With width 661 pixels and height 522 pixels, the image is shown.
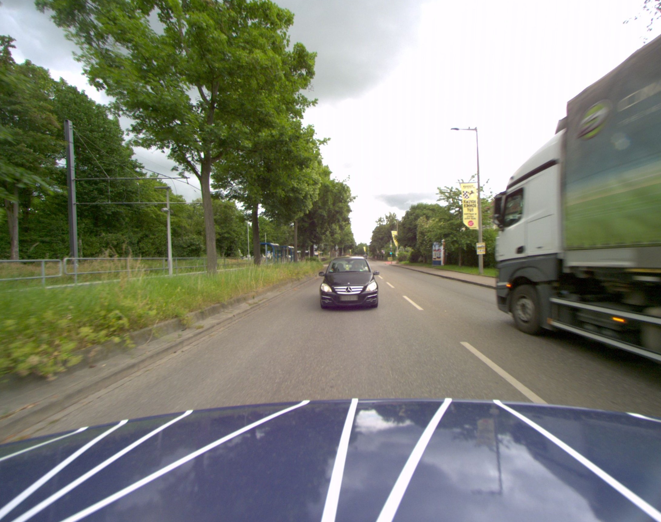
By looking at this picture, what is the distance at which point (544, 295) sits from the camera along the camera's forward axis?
4.54 meters

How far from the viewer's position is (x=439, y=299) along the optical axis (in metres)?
10.5

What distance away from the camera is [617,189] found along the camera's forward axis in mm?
3182

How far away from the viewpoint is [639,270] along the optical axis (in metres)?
2.86

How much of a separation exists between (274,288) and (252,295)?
2.56 metres

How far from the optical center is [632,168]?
116 inches

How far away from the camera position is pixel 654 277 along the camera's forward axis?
2.68 meters

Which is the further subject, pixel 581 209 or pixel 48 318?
pixel 48 318

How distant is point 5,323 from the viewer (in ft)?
11.8

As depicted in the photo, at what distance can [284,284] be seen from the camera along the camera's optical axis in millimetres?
14097

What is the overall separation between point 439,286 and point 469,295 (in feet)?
11.4

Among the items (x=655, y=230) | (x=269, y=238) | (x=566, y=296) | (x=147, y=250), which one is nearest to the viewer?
(x=655, y=230)

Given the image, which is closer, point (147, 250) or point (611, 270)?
point (611, 270)

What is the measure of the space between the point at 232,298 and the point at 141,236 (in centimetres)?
2586

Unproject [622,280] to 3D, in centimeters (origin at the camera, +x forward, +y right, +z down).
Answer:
(314, 368, 24)

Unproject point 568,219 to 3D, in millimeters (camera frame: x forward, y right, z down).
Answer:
(3967, 3734, -643)

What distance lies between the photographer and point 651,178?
8.71ft

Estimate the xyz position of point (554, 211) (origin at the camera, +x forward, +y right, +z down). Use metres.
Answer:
(4.51, 3.98, -0.88)

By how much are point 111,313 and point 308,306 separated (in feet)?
19.5

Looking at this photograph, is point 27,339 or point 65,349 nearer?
point 27,339

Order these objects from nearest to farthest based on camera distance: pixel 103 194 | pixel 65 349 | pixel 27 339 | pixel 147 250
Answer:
1. pixel 27 339
2. pixel 65 349
3. pixel 103 194
4. pixel 147 250

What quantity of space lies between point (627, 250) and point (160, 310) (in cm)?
786

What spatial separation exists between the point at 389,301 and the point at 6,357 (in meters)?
8.96
